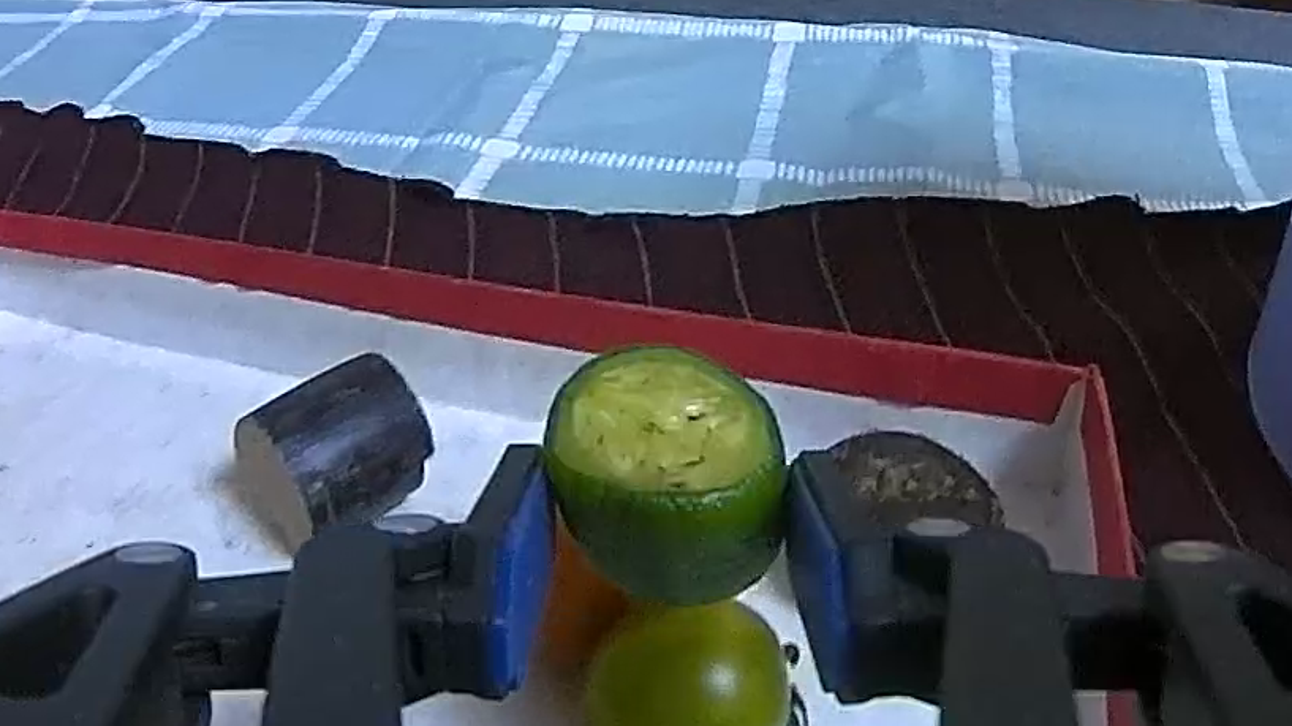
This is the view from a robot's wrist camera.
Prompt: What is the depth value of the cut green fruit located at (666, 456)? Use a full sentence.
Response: The distance from the camera to the cut green fruit located at (666, 456) is 13.3cm.

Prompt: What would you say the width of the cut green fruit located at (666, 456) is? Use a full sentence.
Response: Measured across, the cut green fruit located at (666, 456) comes to 2.8cm.

